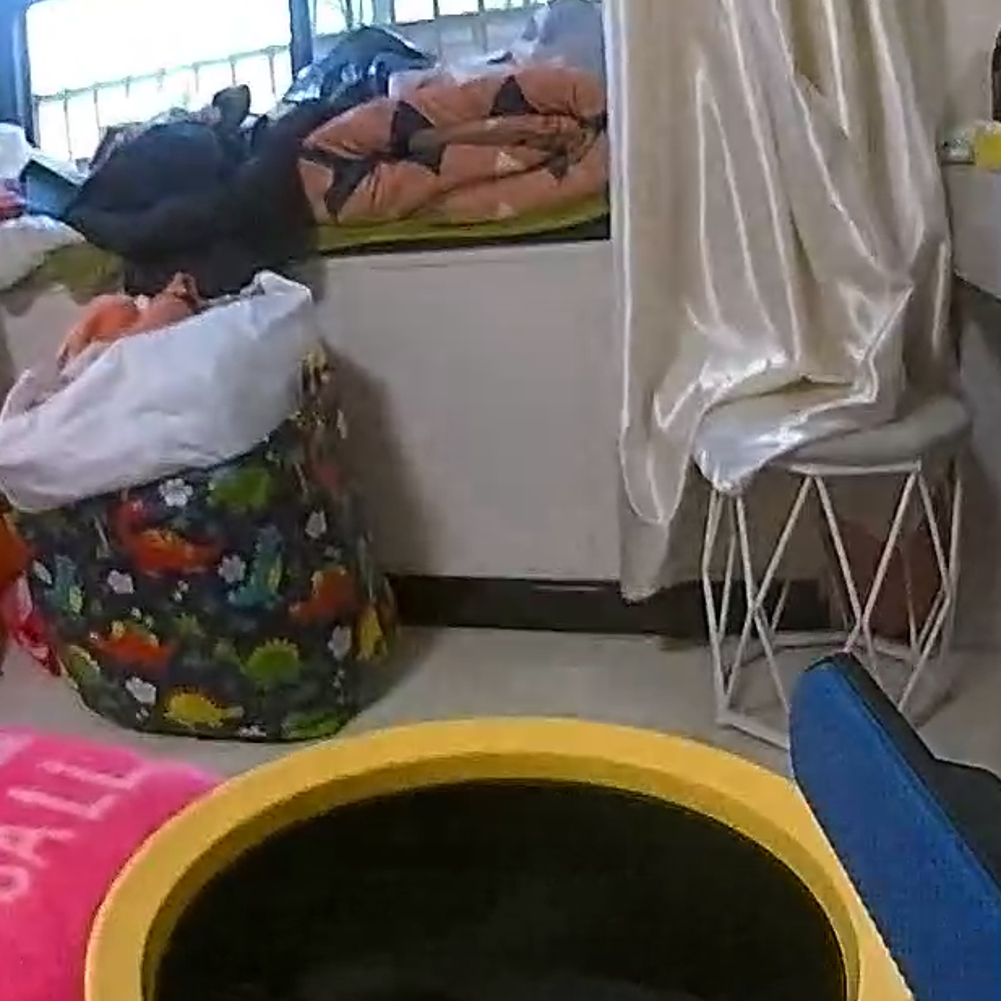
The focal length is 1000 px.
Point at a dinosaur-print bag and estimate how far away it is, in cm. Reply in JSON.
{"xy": [219, 599], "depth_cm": 127.4}
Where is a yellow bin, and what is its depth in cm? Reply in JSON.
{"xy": [625, 914], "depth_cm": 37.7}
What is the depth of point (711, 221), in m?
1.291
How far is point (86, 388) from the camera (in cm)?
124.2
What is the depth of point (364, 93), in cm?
165.6
